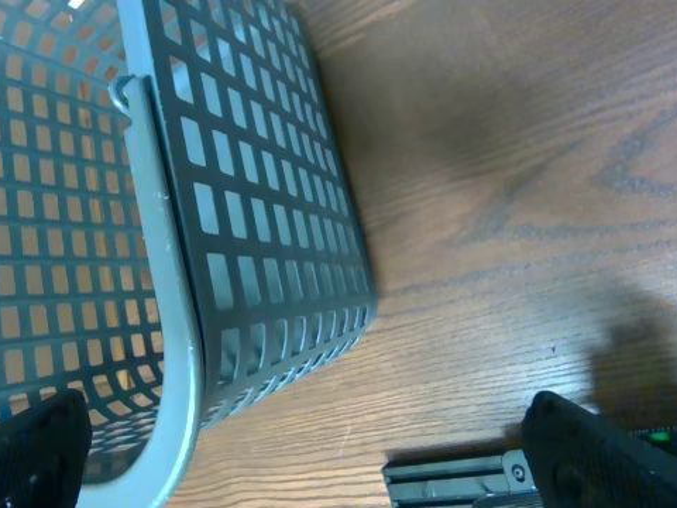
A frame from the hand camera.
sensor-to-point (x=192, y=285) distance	17 centimetres
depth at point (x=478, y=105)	39 centimetres
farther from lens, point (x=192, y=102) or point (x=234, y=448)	Point (x=234, y=448)
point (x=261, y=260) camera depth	23 centimetres
